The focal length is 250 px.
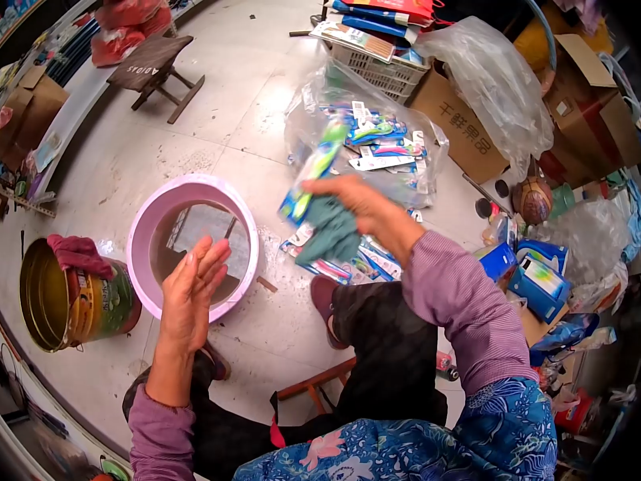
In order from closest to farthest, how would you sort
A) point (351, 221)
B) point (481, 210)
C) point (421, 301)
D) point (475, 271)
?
point (475, 271) < point (421, 301) < point (351, 221) < point (481, 210)

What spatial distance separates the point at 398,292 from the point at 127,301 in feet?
2.381

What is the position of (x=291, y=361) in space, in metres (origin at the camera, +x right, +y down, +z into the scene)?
(-0.083, 0.370, 0.682)

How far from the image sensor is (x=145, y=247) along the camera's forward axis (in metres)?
0.567

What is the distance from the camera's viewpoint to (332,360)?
703 millimetres

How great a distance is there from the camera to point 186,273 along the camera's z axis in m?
0.240

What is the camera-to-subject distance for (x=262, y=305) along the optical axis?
2.337 feet

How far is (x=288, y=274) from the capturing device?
0.746 meters

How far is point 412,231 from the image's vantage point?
0.301 m

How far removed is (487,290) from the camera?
244mm

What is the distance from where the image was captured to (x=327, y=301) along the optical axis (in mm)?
674

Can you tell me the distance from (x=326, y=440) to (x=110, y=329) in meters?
0.626

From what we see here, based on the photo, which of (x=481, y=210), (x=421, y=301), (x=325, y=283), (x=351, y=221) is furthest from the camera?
(x=481, y=210)

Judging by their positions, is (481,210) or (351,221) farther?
(481,210)

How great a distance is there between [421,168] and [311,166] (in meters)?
0.590

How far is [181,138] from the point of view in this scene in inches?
30.74

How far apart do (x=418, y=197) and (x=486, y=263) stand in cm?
33.2

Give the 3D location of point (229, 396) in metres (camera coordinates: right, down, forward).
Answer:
(-0.273, 0.494, 0.619)

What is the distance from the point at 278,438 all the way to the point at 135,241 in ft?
1.942

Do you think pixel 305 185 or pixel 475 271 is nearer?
pixel 475 271

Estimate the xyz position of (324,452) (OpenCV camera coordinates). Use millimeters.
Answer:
(11, 263, 220)

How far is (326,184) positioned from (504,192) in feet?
3.580

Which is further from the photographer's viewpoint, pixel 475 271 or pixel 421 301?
pixel 421 301
